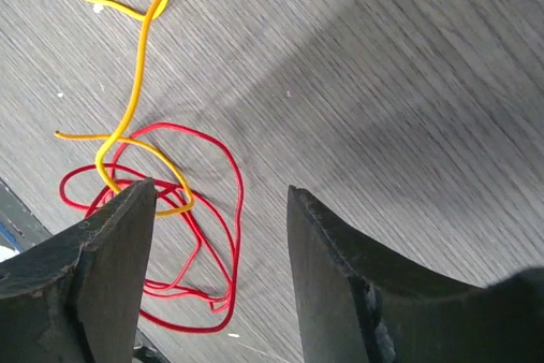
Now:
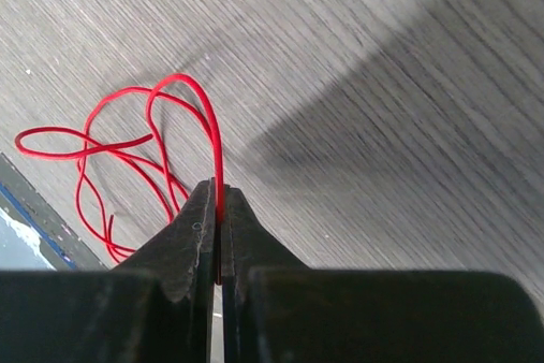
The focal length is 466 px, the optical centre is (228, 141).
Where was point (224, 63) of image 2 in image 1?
[304, 99]
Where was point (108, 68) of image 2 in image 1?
[166, 97]
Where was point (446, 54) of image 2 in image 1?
[535, 107]
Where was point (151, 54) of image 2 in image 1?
[223, 88]
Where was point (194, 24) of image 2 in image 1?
[282, 64]
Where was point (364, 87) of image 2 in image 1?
[449, 130]
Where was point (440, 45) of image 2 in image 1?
[530, 100]
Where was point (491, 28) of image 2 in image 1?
out of view
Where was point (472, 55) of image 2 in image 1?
out of view
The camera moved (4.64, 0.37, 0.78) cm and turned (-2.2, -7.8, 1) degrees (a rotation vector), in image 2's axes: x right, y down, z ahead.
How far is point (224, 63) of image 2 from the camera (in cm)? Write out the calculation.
In image 1: (304, 99)
Lens distortion: small
Without the rotation = (304, 99) rotated by (2.2, 7.8, -1) degrees = (371, 77)
Disparity in x = 371 - 224 = 147 px
Pixels from centre = 371 - 228 = 143 px
Depth = (focal length * move right - pixels from centre * move ahead) / disparity = (466 * 4.64 - 143 * 0.78) / 147 = (2162.24 - 111.54) / 147 = 2050.7 / 147 = 14.0 cm
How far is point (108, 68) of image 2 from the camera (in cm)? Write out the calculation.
In image 1: (166, 97)
Lens distortion: small
Without the rotation = (166, 97) rotated by (2.2, 7.8, -1) degrees = (229, 80)
Disparity in x = 229 - 108 = 121 px
Pixels from centre = 229 - 228 = 1 px
Depth = (focal length * move right - pixels from centre * move ahead) / disparity = (466 * 4.64 - 1 * 0.78) / 121 = (2162.24 - 0.78) / 121 = 2161.46 / 121 = 17.9 cm
